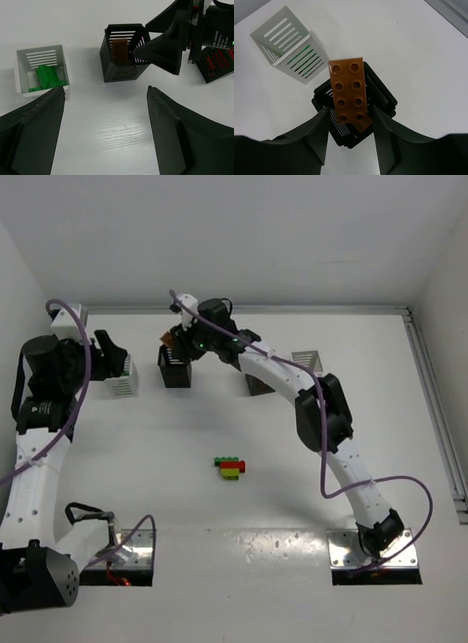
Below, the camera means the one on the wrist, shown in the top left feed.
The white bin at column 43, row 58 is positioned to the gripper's left.
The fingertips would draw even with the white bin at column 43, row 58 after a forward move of 0.18 metres.
